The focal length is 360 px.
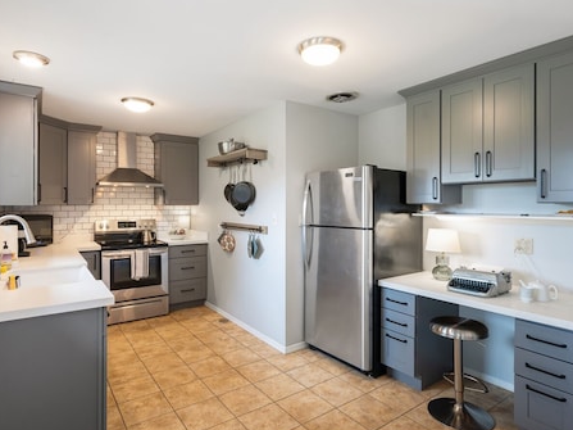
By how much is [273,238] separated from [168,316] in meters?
1.97

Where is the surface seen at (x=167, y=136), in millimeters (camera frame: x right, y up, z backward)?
(-1662, 1093, -4970)

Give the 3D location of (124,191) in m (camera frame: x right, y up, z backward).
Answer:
(-2.31, 0.33, -5.10)

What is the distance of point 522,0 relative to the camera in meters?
1.78

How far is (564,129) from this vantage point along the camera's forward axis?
2257mm

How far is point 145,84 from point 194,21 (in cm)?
123

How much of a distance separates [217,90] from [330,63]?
1145 mm

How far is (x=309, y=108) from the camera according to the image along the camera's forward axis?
358 centimetres

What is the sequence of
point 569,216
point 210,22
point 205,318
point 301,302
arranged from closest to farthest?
point 210,22, point 569,216, point 301,302, point 205,318

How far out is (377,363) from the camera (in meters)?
3.06

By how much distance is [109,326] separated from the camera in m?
4.23

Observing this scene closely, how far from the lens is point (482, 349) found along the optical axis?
10.0ft

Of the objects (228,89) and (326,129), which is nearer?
(228,89)

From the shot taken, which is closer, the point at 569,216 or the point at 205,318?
the point at 569,216

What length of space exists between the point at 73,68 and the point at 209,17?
4.43 feet

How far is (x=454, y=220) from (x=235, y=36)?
232 centimetres

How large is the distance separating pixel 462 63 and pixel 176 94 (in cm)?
235

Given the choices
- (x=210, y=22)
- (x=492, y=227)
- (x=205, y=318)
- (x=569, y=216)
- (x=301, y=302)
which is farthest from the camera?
(x=205, y=318)

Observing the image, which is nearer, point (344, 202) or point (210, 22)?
point (210, 22)

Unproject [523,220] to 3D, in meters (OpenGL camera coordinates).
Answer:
(1.73, -0.03, -2.69)

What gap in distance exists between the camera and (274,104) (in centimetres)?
354

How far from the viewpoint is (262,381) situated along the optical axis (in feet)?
9.69

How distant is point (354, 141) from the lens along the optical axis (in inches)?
157
